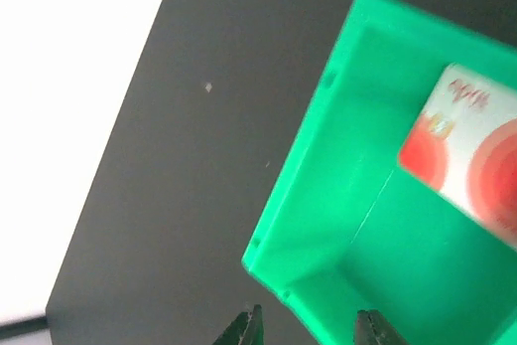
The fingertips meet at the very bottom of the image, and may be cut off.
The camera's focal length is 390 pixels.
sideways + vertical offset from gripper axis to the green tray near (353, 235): Right 3.0 centimeters, down 5.8 centimeters
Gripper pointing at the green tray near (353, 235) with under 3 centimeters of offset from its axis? No
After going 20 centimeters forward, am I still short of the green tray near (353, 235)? No
